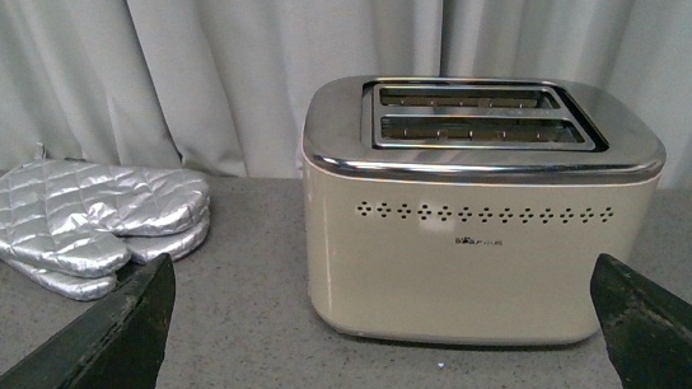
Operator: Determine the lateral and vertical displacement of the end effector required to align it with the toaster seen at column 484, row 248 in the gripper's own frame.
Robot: Right by 95 mm, down by 158 mm
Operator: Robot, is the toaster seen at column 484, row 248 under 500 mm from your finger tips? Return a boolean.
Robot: True
